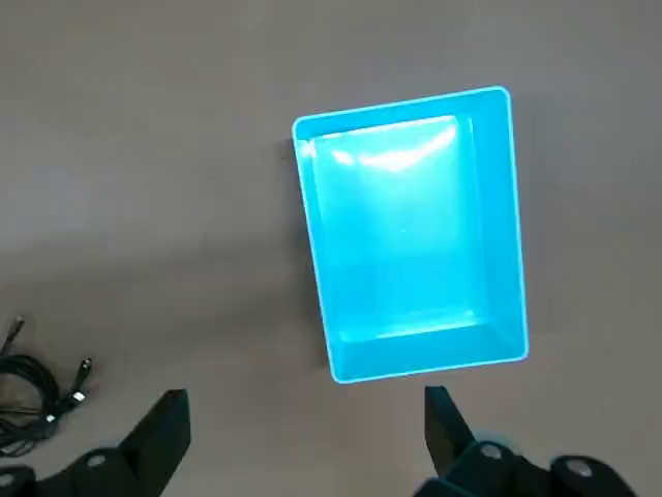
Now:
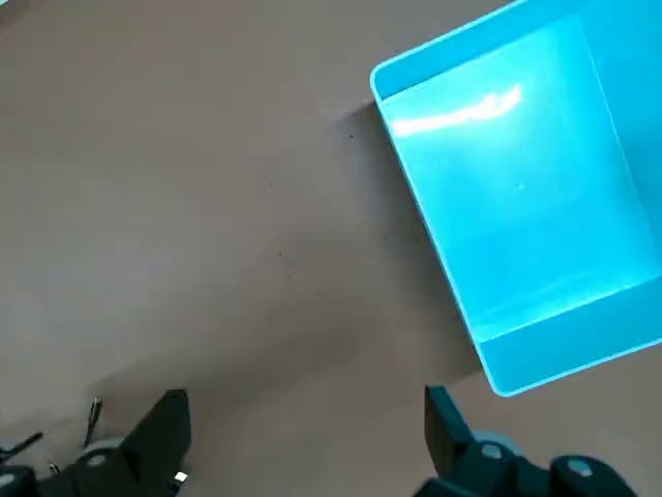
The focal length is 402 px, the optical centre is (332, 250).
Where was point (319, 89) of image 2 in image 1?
[265, 113]
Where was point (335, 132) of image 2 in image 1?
[270, 150]
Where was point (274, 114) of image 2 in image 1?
[225, 123]
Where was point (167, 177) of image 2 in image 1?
[125, 149]
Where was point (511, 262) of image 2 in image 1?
[383, 286]
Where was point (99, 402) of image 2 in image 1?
[22, 320]
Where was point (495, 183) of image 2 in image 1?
[384, 223]
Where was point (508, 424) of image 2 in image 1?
[353, 410]
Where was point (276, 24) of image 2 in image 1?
[243, 52]
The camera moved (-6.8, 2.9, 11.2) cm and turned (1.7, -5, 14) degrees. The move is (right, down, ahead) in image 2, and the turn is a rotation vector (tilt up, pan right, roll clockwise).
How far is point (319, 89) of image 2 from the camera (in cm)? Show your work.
In image 1: (265, 113)
Lens distortion: small
Without the rotation = (265, 113) rotated by (-1.7, 5, -14) degrees = (272, 143)
Parallax in y = 143 - 89 = 54 px
Pixels from centre = 143 - 250 = -107 px
Depth = (focal length * move down - pixels from centre * move ahead) / parallax = (402 * 2.9 - (-107) * 11.2) / 54 = (1165.8 - (-1198.4)) / 54 = 2364.2 / 54 = 43.8 cm
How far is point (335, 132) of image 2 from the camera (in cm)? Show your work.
In image 1: (270, 150)
Lens distortion: small
Without the rotation = (270, 150) rotated by (-1.7, 5, -14) degrees = (285, 177)
Parallax in x = 285 - 335 = -50 px
Pixels from centre = 285 - 332 = -47 px
Depth = (focal length * move right - pixels from centre * move ahead) / parallax = (402 * (-6.8) - (-47) * 11.2) / (-50) = (-2733.6 - (-526.4)) / (-50) = -2207.2 / (-50) = 44.1 cm
